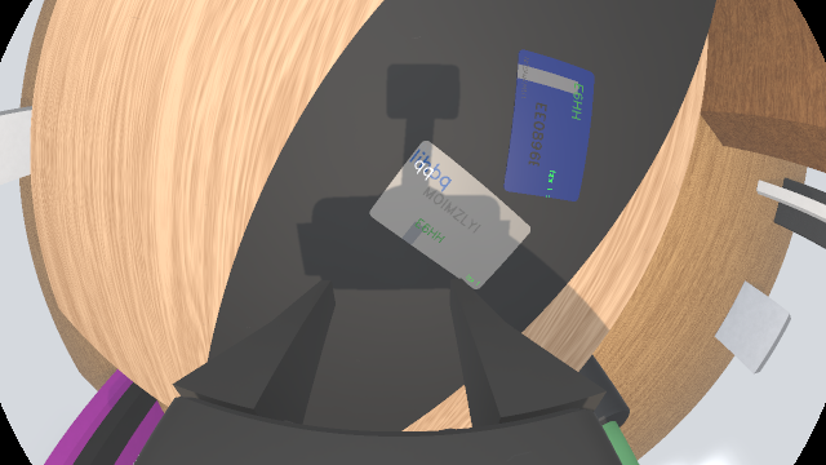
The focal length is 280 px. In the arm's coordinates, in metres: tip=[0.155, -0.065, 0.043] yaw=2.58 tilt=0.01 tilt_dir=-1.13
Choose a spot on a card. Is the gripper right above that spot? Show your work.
Card: pixel (449, 216)
Where the gripper would land: (394, 264)
Offset right in the picture ≈ 0.033 m
Offset up in the picture ≈ 0.030 m
Picture right, in the arm's axes = (cos(yaw), sin(yaw)) = (cos(2.58), sin(2.58)) = (-0.846, 0.533)
Picture up, in the arm's axes = (-sin(yaw), cos(yaw)) = (-0.533, -0.846)
Move = offset right × picture right + offset up × picture up = 0.033 × (-0.846, 0.533) + 0.030 × (-0.533, -0.846) = (-0.044, -0.008) m
Target = tip + move = (0.155, -0.065) + (-0.044, -0.008) = (0.111, -0.073) m
Length of the move = √((-0.044)² + (-0.008)²) = 0.045 m
Lined up (within 0.02 m)? 0.045 ≥ 0.02, so no
